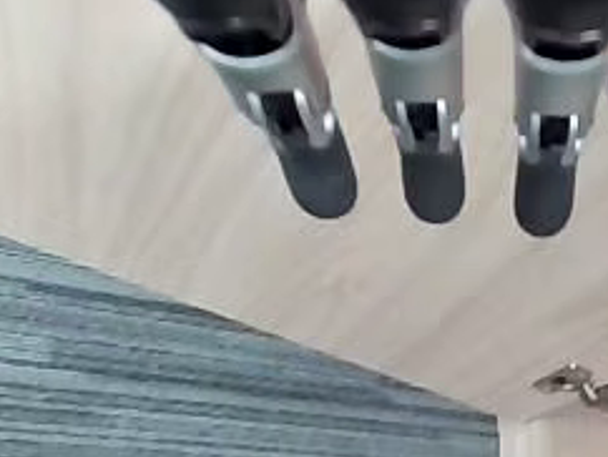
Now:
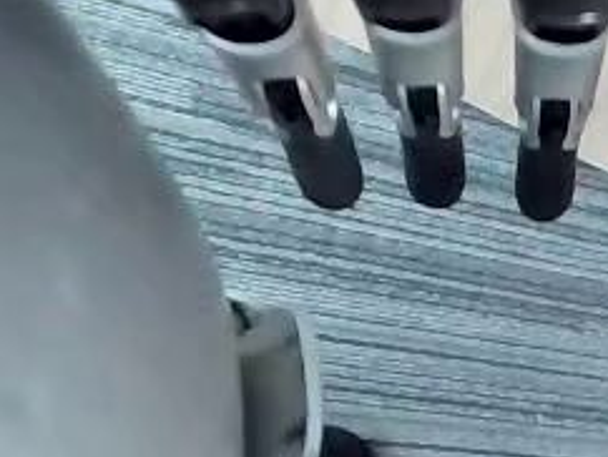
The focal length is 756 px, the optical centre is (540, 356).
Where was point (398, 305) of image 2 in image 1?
out of view
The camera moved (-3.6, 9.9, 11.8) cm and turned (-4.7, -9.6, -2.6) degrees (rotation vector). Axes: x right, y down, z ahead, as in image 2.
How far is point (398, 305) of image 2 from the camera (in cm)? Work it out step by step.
Same point in image 1: out of view, so can't triangulate
Estimated depth ≈ 50.2 cm
